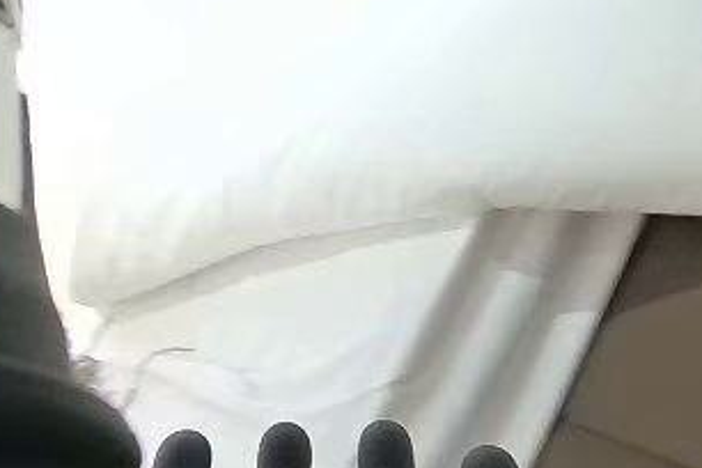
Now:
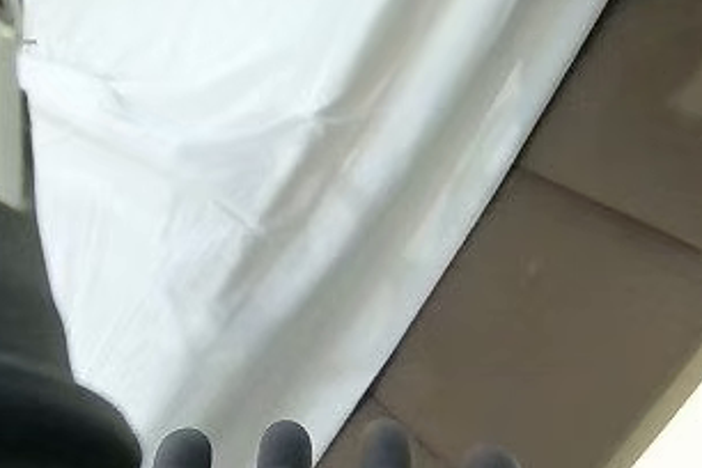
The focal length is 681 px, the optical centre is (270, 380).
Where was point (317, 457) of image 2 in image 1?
out of view
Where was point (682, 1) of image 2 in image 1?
[664, 293]
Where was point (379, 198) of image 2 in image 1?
[447, 445]
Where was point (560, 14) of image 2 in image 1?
[572, 308]
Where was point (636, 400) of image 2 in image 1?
out of view
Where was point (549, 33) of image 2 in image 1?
[566, 321]
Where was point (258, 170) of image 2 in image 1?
[349, 427]
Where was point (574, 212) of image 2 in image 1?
[611, 451]
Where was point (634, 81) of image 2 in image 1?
[640, 350]
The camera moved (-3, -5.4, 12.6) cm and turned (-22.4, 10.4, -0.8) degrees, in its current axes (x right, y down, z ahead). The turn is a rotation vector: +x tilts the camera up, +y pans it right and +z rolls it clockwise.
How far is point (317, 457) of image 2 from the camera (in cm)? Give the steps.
Match in image 1: out of view, so can't triangulate
Depth: about 58.7 cm
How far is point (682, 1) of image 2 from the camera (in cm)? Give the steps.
Match in image 1: (664, 293)
Lens distortion: small
Without the rotation = (664, 293) rotated by (22.4, -10.4, 0.8) degrees = (554, 19)
Shift in x = 554 - 682 = -128 px
Pixels from centre = 554 - 270 = 284 px
Depth = (focal length * move right - pixels from centre * move ahead) / shift = (681 * (-3) - 284 * 12.6) / (-128) = (-2043 - 3578.4) / (-128) = -5621.4 / (-128) = 43.9 cm
